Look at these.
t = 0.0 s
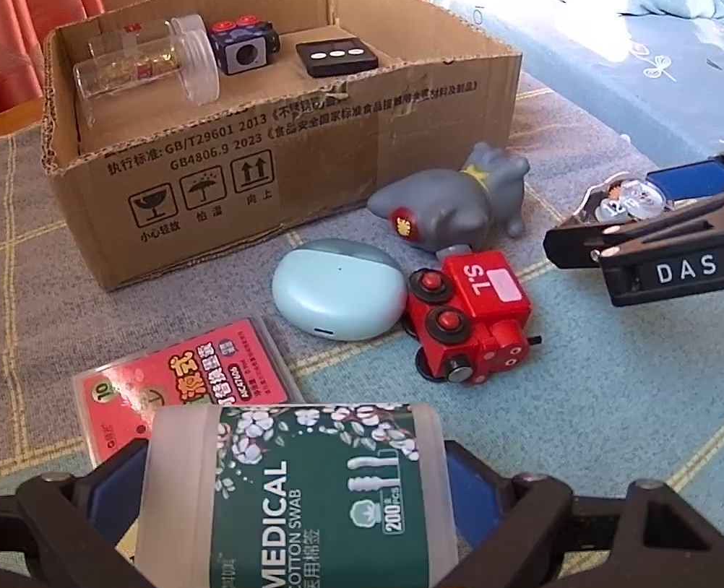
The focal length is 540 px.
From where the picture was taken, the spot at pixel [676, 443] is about 8.2 inches away.
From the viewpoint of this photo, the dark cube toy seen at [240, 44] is 14.5 inches away.
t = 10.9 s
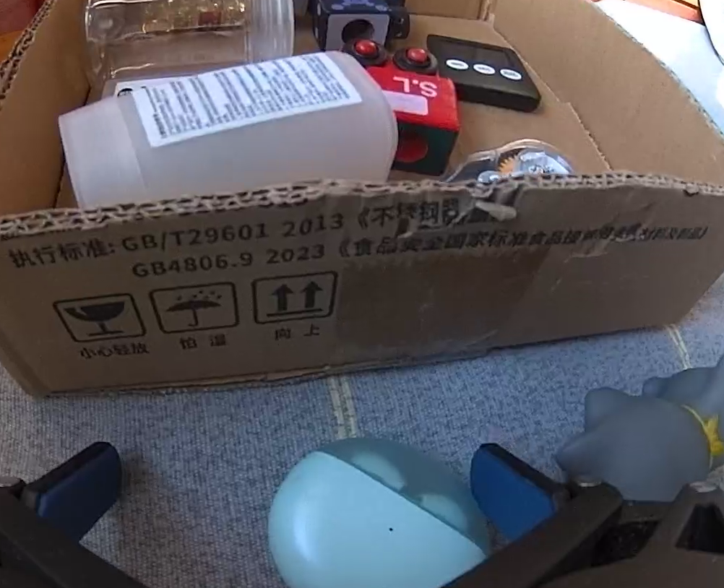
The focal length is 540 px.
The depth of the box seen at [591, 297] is 6.5 inches.
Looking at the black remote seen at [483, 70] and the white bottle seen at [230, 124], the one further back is the black remote.
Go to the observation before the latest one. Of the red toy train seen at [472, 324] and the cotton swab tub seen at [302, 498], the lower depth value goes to the cotton swab tub.
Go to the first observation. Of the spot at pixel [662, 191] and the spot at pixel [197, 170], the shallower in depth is the spot at pixel [197, 170].
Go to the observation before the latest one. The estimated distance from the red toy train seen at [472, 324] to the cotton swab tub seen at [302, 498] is 4.4 inches.
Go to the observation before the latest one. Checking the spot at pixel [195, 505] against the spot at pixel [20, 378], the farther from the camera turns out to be the spot at pixel [20, 378].
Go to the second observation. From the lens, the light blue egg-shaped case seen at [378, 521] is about 4.9 inches away.
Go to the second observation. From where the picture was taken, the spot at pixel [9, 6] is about 13.0 inches away.
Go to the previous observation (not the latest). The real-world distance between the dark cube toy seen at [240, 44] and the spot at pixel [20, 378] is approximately 11.3 inches.
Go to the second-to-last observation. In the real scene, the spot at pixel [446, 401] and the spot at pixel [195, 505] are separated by 4.9 inches, point to point.
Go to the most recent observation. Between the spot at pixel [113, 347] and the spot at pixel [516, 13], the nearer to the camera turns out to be the spot at pixel [113, 347].
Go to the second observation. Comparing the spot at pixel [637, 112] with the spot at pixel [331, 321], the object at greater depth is the spot at pixel [637, 112].
